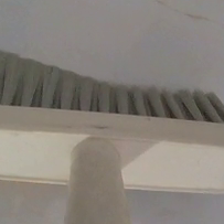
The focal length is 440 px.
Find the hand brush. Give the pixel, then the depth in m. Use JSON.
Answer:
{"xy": [92, 146], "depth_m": 0.169}

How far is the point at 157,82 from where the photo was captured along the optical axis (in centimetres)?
27.3

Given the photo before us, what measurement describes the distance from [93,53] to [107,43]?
0.44 inches

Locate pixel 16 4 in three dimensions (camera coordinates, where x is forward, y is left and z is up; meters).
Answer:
(0.258, 0.055, 0.061)

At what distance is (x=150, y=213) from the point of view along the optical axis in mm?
254

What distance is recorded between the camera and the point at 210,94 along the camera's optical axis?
27.9 cm

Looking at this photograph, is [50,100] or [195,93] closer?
[50,100]

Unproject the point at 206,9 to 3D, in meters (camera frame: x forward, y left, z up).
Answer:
(0.293, -0.061, 0.065)

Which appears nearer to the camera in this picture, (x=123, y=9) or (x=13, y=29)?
(x=13, y=29)

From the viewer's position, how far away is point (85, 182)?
5.61 inches

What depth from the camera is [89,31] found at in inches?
10.53

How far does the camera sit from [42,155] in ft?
0.58

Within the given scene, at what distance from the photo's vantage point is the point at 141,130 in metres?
0.18

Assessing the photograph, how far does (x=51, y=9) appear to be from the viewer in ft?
0.86

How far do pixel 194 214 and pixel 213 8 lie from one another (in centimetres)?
13.4

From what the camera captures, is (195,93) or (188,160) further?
(195,93)

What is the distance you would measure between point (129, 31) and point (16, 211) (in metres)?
0.13

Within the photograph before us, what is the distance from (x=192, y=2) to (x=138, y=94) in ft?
0.25
